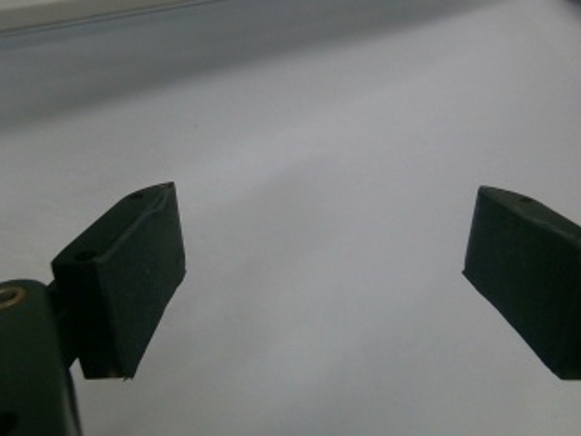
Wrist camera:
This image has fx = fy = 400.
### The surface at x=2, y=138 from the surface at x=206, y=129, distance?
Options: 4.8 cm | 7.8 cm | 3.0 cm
7.8 cm

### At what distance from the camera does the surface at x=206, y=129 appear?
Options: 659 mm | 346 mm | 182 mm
182 mm

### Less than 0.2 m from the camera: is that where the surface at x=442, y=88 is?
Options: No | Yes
No

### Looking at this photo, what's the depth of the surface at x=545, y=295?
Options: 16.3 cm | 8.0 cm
8.0 cm

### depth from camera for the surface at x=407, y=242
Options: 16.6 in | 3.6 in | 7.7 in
7.7 in

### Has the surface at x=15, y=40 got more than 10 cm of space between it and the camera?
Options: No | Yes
Yes

